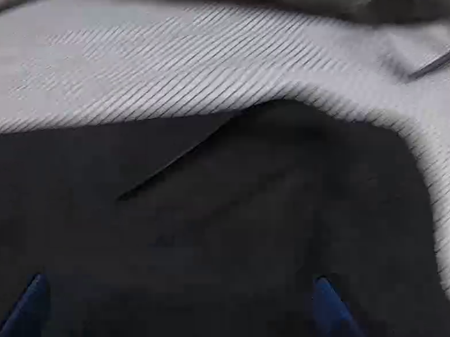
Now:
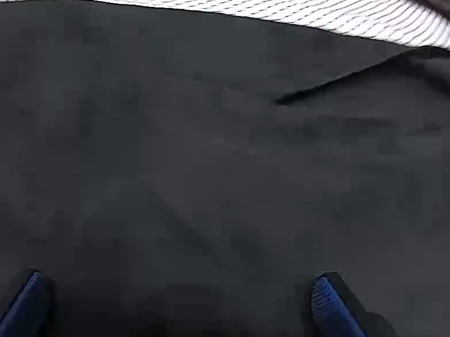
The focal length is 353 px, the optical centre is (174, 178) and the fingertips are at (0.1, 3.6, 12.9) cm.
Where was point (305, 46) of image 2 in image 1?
[157, 132]
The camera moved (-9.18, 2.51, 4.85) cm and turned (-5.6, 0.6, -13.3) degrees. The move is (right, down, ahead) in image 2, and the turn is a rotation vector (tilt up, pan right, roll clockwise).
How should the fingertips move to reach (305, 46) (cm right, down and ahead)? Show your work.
Same point in image 1: (157, 132)
Lens distortion: too large to triangulate
Depth ≈ 20.2 cm
Right of the camera ≈ 8.4 cm
Down from the camera ≈ -8.4 cm
From the fingertips = (right, down, depth) - fingertips = (8.4, -8.4, 20.2) - (0.1, 3.6, 12.9) = (8.3, -12.0, 7.3) cm
Would closing now pinch that exact spot? no
